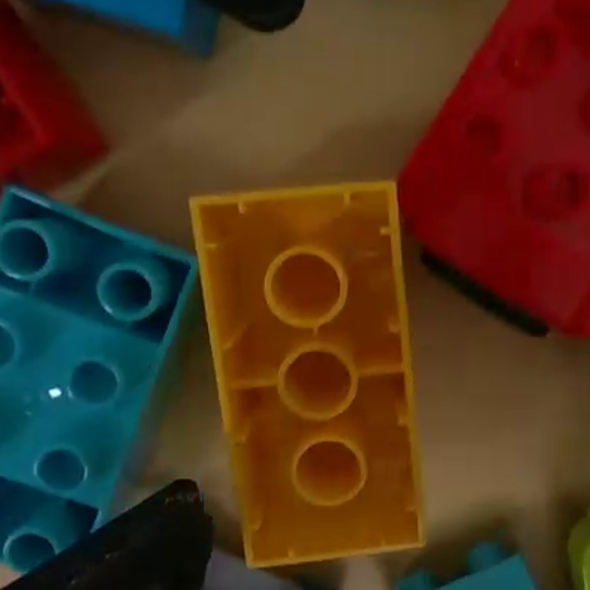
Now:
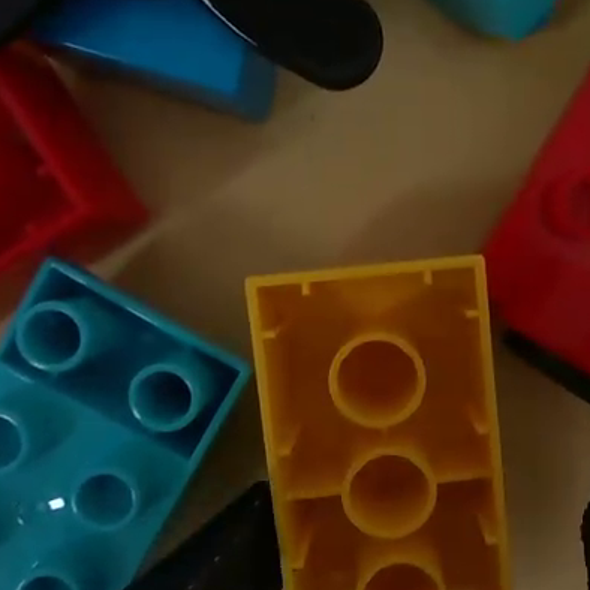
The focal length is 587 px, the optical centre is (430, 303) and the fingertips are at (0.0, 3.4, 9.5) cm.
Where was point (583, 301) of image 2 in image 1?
[483, 223]
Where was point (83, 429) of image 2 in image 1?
[63, 327]
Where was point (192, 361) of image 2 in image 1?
[150, 259]
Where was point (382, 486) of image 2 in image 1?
[315, 378]
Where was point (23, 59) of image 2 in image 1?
out of view
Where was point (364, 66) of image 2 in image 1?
[289, 10]
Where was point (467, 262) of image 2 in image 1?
[381, 186]
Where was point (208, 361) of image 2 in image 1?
[163, 259]
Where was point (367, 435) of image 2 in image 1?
[299, 333]
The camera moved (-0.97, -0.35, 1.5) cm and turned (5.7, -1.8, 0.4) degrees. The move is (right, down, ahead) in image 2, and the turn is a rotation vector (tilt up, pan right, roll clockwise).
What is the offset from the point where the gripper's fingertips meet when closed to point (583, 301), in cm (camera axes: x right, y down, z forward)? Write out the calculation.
Same point in image 1: (483, 223)
Lens distortion: small
Without the rotation = (483, 223) rotated by (-5.7, 1.8, -0.4) degrees = (501, 281)
Disparity in x = 501 - 583 = -82 px
Pixels from centre = 501 - 430 = 71 px
Depth = (focal length * move right - pixels from centre * move ahead) / disparity = (587 * (-0.97) - 71 * 1.5) / (-82) = (-569.39 - 106.5) / (-82) = -675.89 / (-82) = 8.2 cm
Right of the camera = (x - centre x) * depth / focal length = (583 - 430) * 8.2 / 587 = 2.1 cm
Down from the camera = (y - centre y) * depth / focal length = (301 - 303) * 8.2 / 587 = 0.0 cm
From the fingertips = (right, down, depth) - fingertips = (2.1, 0.0, 8.2) - (0.0, 3.4, 9.5) = (2.1, -3.4, -1.3) cm
Between the fingers? no
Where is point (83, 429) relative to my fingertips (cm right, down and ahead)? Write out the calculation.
Same point in image 1: (63, 327)
Lens distortion: small
Without the rotation = (63, 327) rotated by (-5.7, 1.8, -0.4) degrees = (85, 387)
Disparity in y = 387 - 429 = -42 px
Pixels from centre = 387 - 303 = 84 px
Depth = (focal length * move down - pixels from centre * move ahead) / disparity = (587 * (-0.35) - 84 * 1.5) / (-42) = (-205.45 - 126) / (-42) = -331.45 / (-42) = 7.9 cm
Right of the camera = (x - centre x) * depth / focal length = (83 - 430) * 7.9 / 587 = -4.7 cm
Down from the camera = (y - centre y) * depth / focal length = (429 - 303) * 7.9 / 587 = 1.7 cm
From the fingertips = (right, down, depth) - fingertips = (-4.7, 1.7, 7.9) - (0.0, 3.4, 9.5) = (-4.7, -1.7, -1.6) cm
Between the fingers? no
